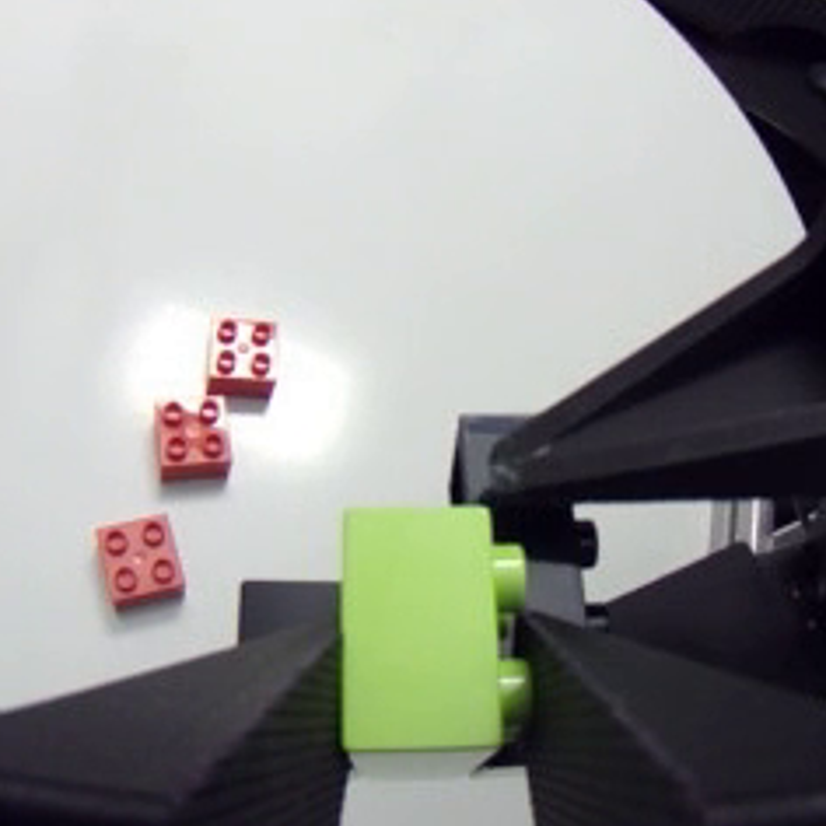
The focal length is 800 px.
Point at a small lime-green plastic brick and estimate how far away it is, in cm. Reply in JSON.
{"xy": [435, 582], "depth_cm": 10.9}
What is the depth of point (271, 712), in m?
0.071
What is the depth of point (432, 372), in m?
0.407
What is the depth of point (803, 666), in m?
0.164
